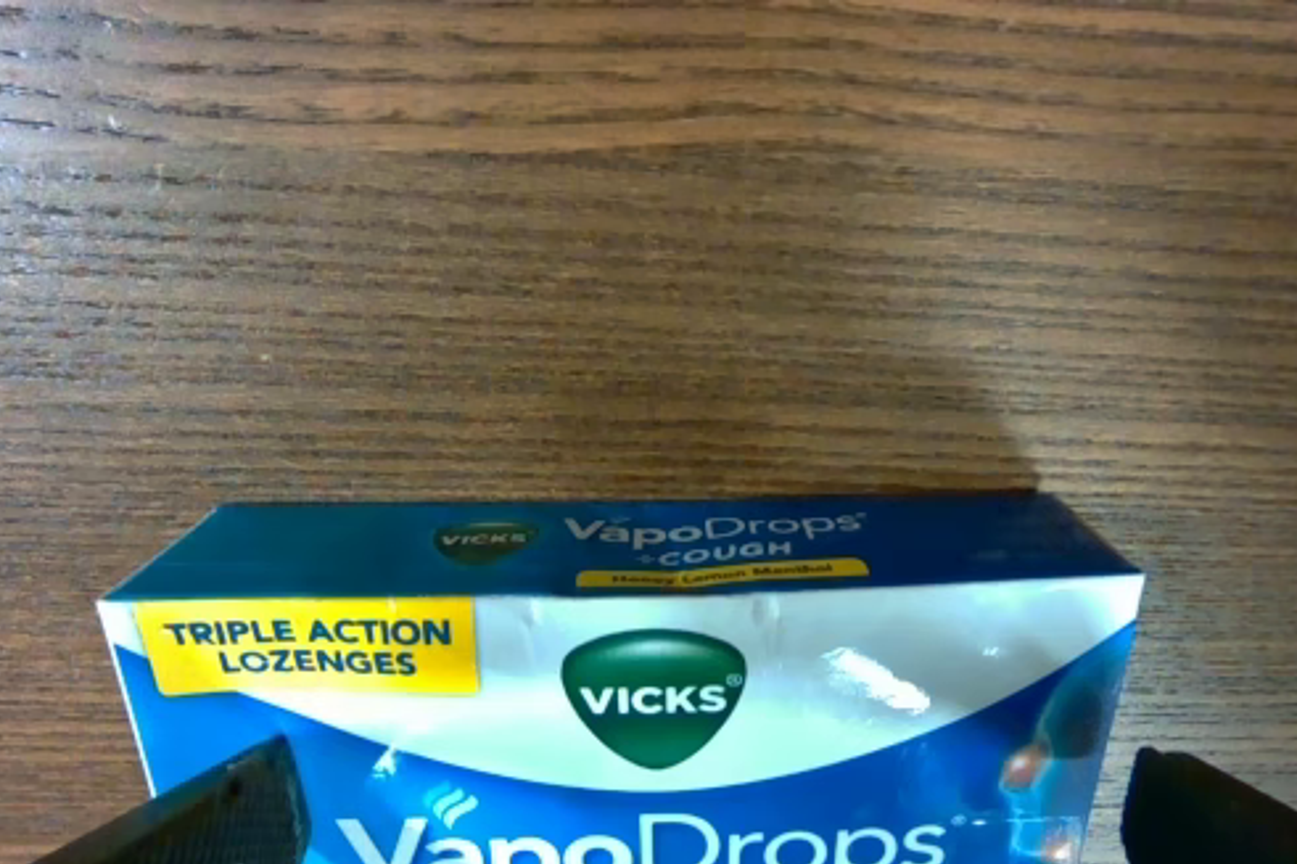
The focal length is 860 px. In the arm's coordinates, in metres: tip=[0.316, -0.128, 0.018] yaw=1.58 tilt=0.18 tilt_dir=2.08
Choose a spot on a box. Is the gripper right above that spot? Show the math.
Box: pixel (677, 725)
Where the gripper would land: (733, 775)
Gap right in the image: about -0.006 m
Gap up in the image: about 0.007 m
Image right, in the arm's axes = (cos(yaw), sin(yaw)) = (cos(1.58), sin(1.58)) = (-0.009, 1.000)
Image up, in the arm's axes = (-sin(yaw), cos(yaw)) = (-1.000, -0.009)
Move = gap right * image right + gap up * image up = -0.006 * (-0.009, 1.000) + 0.007 * (-1.000, -0.009) = (-0.007, -0.006) m
Target = tip + move = (0.316, -0.128) + (-0.007, -0.006) = (0.309, -0.134) m
Distance to move = sqrt((-0.007)^2 + (-0.006)^2) = 0.009 m
Lined up (within 0.02 m)? 0.009 < 0.02, so yes
